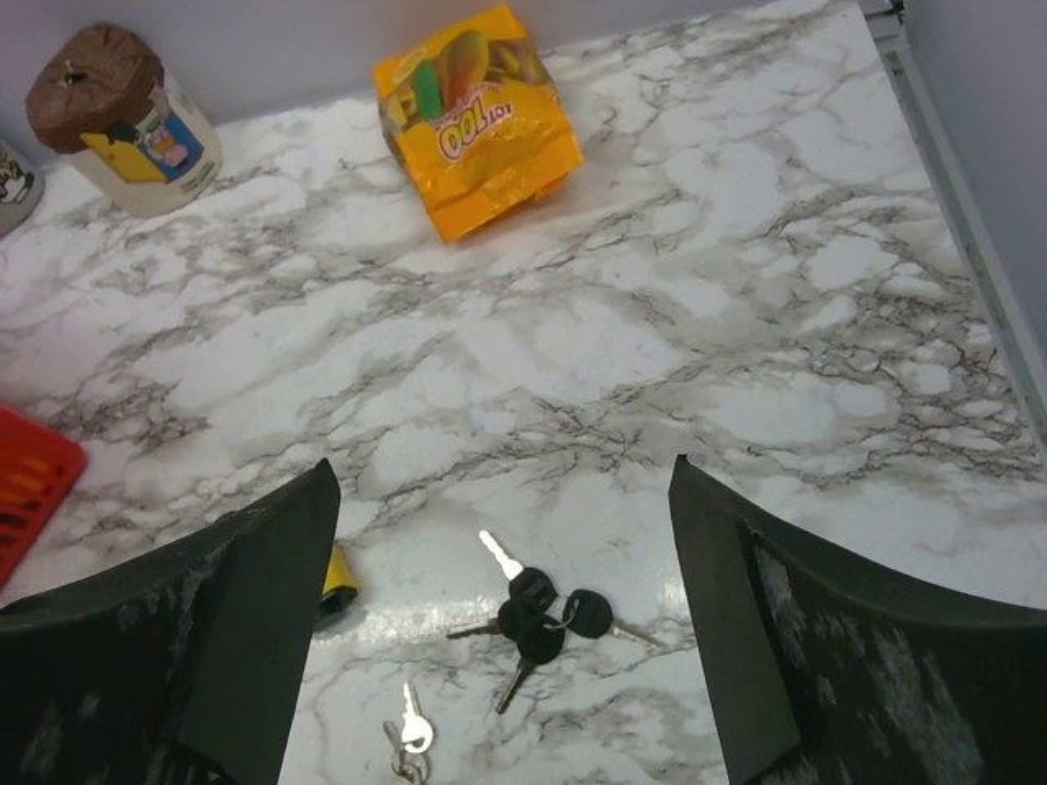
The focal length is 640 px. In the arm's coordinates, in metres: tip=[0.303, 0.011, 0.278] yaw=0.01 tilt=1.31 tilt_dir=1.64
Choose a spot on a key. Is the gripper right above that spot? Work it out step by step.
Key: at (586, 609)
Spot straight below the gripper: (611, 609)
Error right in the image ≈ -0.014 m
Error up in the image ≈ 0.000 m
Image right, in the arm's axes = (cos(yaw), sin(yaw)) = (cos(0.01), sin(0.01)) = (1.000, 0.010)
Image up, in the arm's axes = (-sin(yaw), cos(yaw)) = (-0.010, 1.000)
Move = error right * image right + error up * image up = -0.014 * (1.000, 0.010) + 0.000 * (-0.010, 1.000) = (-0.014, 0.000) m
New position = tip + move = (0.303, 0.011) + (-0.014, 0.000) = (0.289, 0.011) m
Length of the move = sqrt((-0.014)^2 + 0.000^2) = 0.014 m
Lined up (within 0.02 m)? 0.014 < 0.02, so yes
